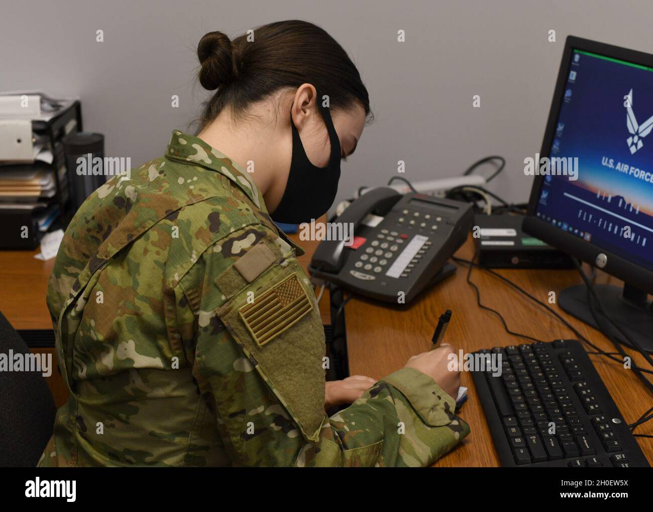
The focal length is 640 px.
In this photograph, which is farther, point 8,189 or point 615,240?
point 8,189

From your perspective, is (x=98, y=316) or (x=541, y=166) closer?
(x=98, y=316)

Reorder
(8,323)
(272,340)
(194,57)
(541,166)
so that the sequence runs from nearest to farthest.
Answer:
(272,340)
(8,323)
(541,166)
(194,57)

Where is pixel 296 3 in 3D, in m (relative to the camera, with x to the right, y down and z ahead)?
(-0.07, -0.62, 1.57)

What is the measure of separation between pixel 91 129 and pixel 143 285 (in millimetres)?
1029

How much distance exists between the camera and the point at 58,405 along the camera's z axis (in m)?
1.34

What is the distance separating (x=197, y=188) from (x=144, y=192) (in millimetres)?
72

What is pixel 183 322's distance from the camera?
0.79 m

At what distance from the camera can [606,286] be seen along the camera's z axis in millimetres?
1335

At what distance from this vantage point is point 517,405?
3.20ft

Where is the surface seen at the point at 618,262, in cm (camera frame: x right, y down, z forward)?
(53, 1, 118)

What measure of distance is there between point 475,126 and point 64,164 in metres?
1.06

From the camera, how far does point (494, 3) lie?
1.57m

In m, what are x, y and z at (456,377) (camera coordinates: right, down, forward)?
(0.21, 0.20, 1.04)

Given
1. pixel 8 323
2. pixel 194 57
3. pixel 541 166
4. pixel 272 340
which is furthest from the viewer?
pixel 194 57

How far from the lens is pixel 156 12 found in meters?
1.57

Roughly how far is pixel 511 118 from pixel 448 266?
54 cm

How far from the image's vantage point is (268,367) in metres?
0.80

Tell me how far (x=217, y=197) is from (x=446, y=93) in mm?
1001

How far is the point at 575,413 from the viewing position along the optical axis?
958 mm

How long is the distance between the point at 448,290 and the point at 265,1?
0.83 metres

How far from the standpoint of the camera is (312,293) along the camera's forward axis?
2.81ft

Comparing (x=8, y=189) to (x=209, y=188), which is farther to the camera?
(x=8, y=189)
